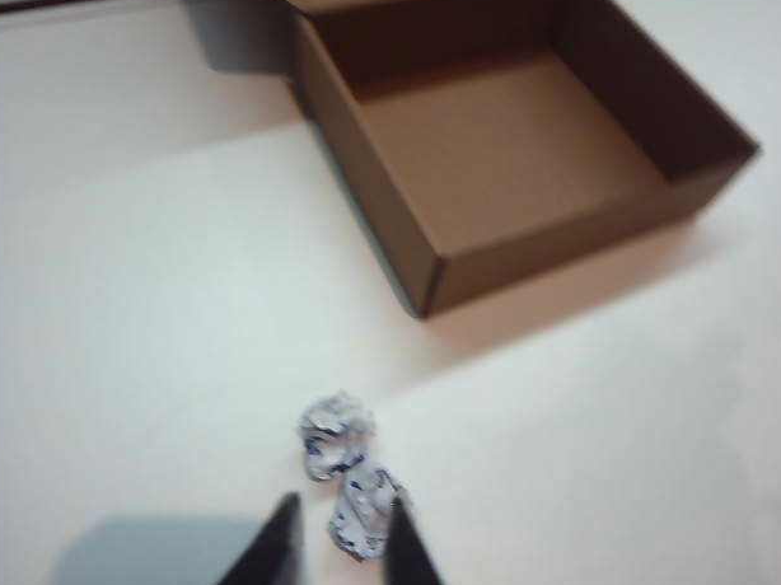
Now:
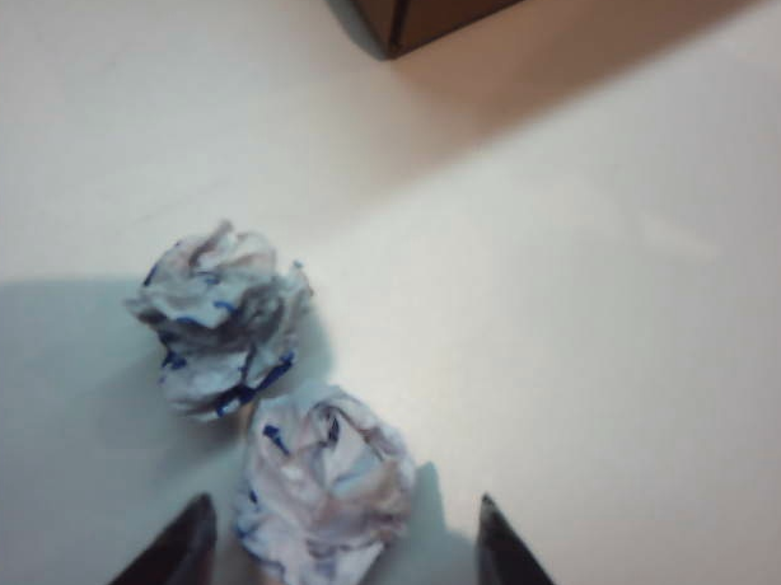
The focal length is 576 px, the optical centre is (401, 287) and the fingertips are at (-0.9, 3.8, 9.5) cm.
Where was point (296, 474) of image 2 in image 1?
[364, 501]
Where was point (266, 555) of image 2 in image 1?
[346, 539]
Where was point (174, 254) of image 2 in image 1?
[318, 402]
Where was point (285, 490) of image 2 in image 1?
[357, 511]
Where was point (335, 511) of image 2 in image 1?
[378, 521]
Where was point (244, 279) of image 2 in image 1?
[350, 414]
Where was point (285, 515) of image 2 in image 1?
[356, 523]
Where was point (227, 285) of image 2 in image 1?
[343, 416]
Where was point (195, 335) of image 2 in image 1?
[328, 437]
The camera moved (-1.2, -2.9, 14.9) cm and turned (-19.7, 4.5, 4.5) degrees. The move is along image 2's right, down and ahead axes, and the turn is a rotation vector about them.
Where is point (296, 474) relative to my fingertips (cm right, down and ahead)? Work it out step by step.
In image 1: (364, 501)
Lens distortion: small
Without the rotation = (364, 501) rotated by (19.7, -4.5, -4.5) degrees = (330, 298)
Parallax in y = 298 - 474 = -176 px
Pixels from centre = 298 - 287 = 11 px
Depth = (focal length * move down - pixels from centre * move ahead) / parallax = (576 * (-2.9) - 11 * 14.9) / (-176) = (-1670.4 - 163.9) / (-176) = -1834.3 / (-176) = 10.4 cm
Right of the camera = (x - centre x) * depth / focal length = (296 - 401) * 10.4 / 576 = -1.9 cm
Down from the camera = (y - centre y) * depth / focal length = (474 - 287) * 10.4 / 576 = 3.4 cm
Offset = (right, down, depth) - fingertips = (-1.9, 3.4, 10.4) - (-0.9, 3.8, 9.5) = (-1.0, -0.4, 0.9) cm
Would the fingertips close on that exact spot? maybe
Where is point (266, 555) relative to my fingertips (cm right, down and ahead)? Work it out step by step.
In image 1: (346, 539)
Lens distortion: small
Without the rotation = (346, 539) rotated by (19.7, -4.5, -4.5) degrees = (317, 333)
Parallax in y = 333 - 555 = -222 px
Pixels from centre = 333 - 287 = 46 px
Depth = (focal length * move down - pixels from centre * move ahead) / parallax = (576 * (-2.9) - 46 * 14.9) / (-222) = (-1670.4 - 685.4) / (-222) = -2355.8 / (-222) = 10.6 cm
Right of the camera = (x - centre x) * depth / focal length = (266 - 401) * 10.6 / 576 = -2.5 cm
Down from the camera = (y - centre y) * depth / focal length = (555 - 287) * 10.6 / 576 = 4.9 cm
Offset = (right, down, depth) - fingertips = (-2.5, 4.9, 10.6) - (-0.9, 3.8, 9.5) = (-1.6, 1.1, 1.1) cm
Would the fingertips close on that exact spot? maybe
